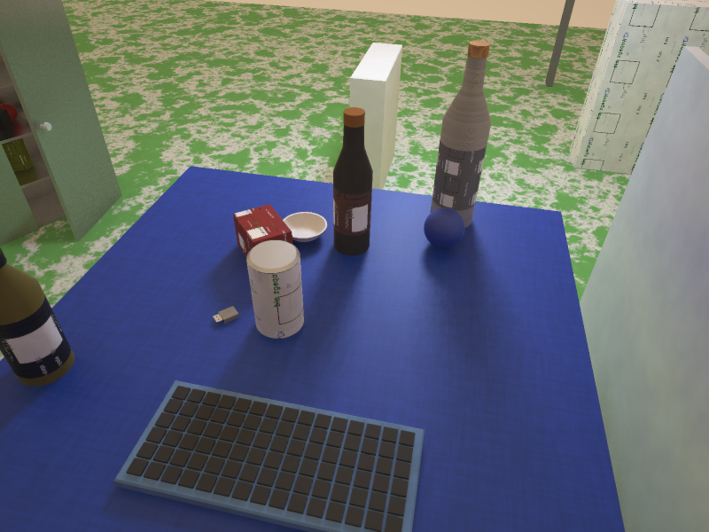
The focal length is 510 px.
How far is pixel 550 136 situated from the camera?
2672 millimetres

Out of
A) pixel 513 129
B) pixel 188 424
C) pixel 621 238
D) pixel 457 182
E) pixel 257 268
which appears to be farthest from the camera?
pixel 513 129

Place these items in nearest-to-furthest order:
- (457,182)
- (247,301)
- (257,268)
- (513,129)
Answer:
(257,268) < (247,301) < (457,182) < (513,129)

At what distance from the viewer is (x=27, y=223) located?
6.187 feet

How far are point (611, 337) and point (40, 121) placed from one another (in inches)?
68.09

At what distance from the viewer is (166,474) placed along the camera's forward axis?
51.5 cm

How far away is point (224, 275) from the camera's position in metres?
0.785

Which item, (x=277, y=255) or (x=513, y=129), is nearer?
(x=277, y=255)

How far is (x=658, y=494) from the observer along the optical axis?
2.088 feet

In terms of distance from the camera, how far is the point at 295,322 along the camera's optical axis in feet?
2.214

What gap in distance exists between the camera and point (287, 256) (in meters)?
0.627

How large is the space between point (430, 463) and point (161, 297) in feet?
1.460

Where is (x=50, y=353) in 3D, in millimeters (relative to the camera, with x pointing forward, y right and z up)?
(603, -360, -104)

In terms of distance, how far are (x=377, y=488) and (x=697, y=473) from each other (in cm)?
35.9

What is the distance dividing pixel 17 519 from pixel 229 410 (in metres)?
0.219

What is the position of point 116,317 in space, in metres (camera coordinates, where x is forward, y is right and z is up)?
(0.709, -0.332, -0.072)

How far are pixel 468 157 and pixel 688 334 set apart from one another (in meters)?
0.389

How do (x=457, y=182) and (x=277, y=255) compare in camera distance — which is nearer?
(x=277, y=255)

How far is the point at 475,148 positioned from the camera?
0.798 m

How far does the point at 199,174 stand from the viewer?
102.9 centimetres

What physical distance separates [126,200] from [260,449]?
1840 millimetres

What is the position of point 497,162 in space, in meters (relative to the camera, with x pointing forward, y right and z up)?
(2.434, 0.686, 0.495)

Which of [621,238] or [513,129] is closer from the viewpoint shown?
[621,238]
